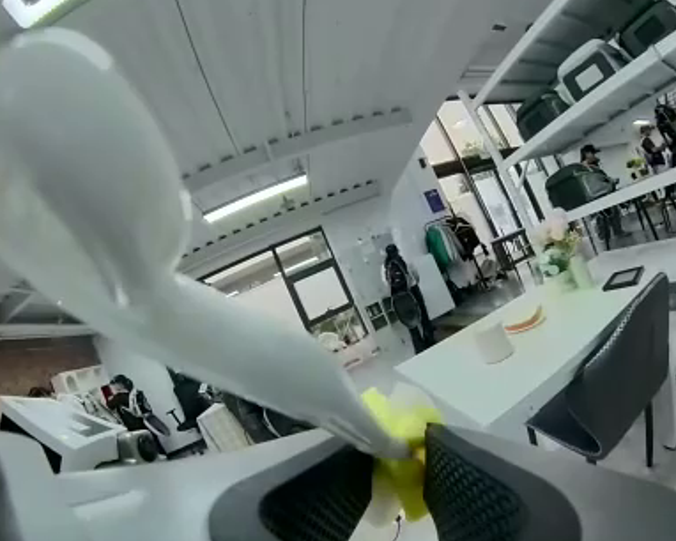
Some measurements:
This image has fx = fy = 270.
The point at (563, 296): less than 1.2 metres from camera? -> Yes
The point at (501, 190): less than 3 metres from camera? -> No
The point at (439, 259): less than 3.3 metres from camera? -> No
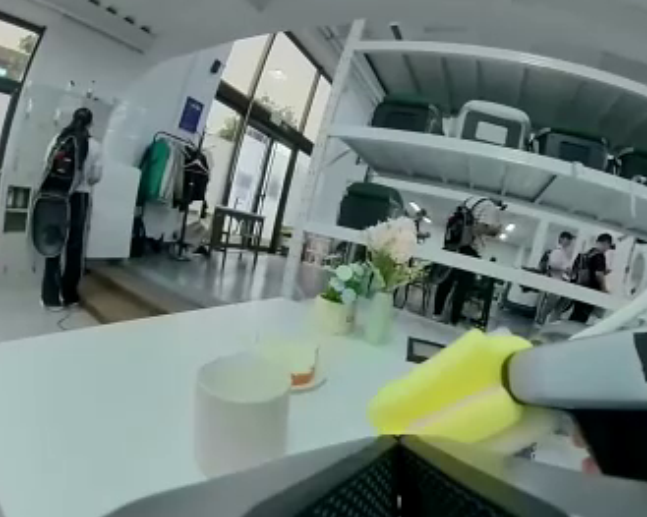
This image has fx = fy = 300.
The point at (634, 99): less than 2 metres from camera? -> Yes
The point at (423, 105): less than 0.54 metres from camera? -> No
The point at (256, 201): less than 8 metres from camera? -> Yes
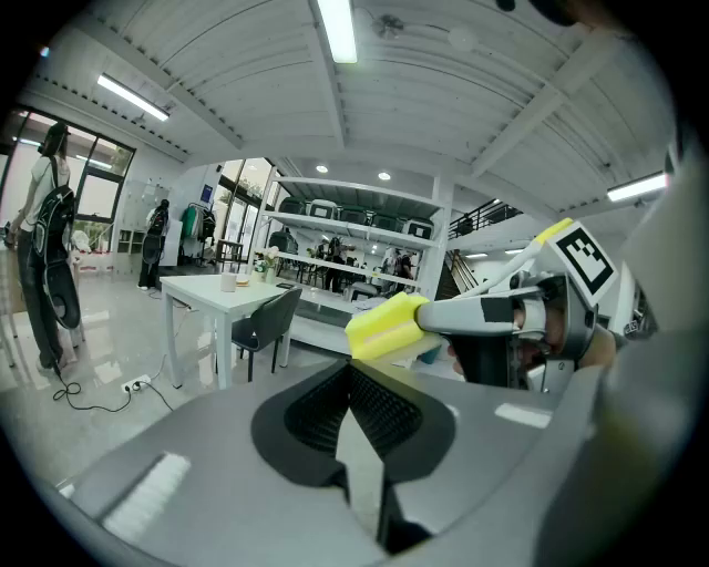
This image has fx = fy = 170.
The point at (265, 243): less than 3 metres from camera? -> No
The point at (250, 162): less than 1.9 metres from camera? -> No
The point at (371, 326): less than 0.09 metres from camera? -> No
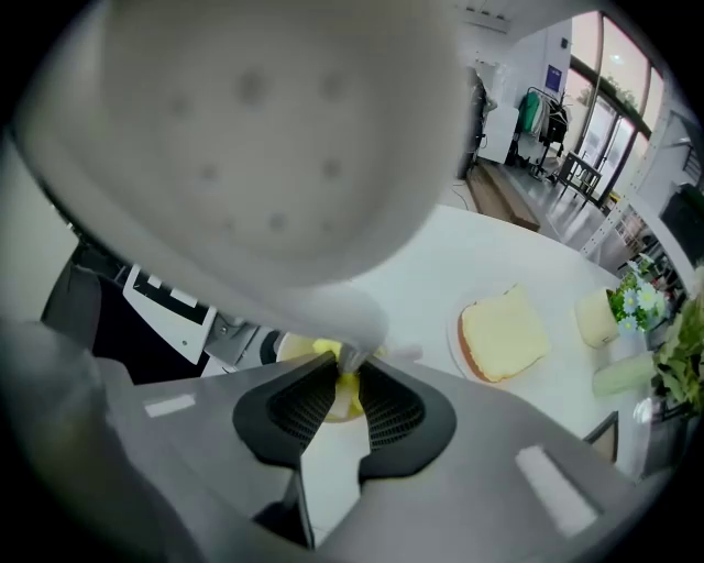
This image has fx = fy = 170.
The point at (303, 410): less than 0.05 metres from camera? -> No
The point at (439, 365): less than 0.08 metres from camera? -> No
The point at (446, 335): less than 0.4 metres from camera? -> Yes
